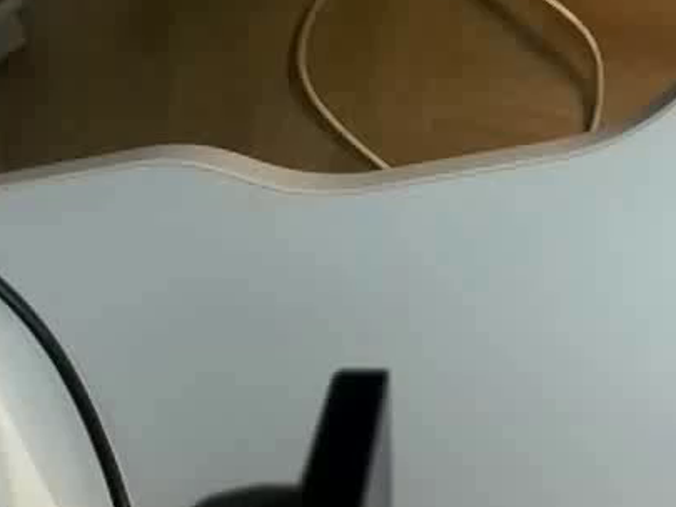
camera to point (671, 501) distance pls
[A] 299 mm
[B] 584 mm
B
Which is nearer to the camera, would you say: point (7, 192) or point (538, 9)?
[A] point (7, 192)
[B] point (538, 9)
A
Point (663, 262) or point (87, 437), which one's closer?
[A] point (663, 262)
[B] point (87, 437)
A
Is point (239, 225) more than 300 mm from where the picture was taken?
[A] Yes
[B] No
A
Depth to point (299, 292), please.
[A] 1230 mm
[B] 582 mm
[C] 275 mm
[D] 130 mm
B
Estimate, in the real 3D scene, the distance from point (239, 225) to point (7, 192).
[A] 77 mm
[B] 38 mm
[C] 110 mm
[D] 54 mm
C
